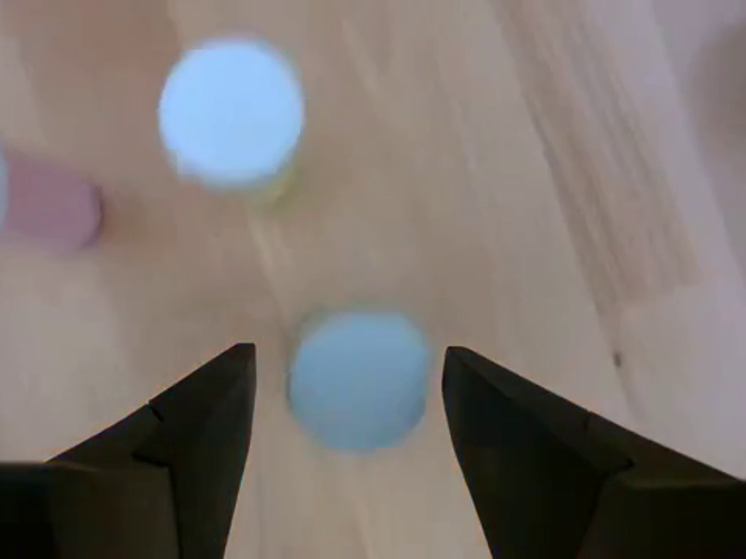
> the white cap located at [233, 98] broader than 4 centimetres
no
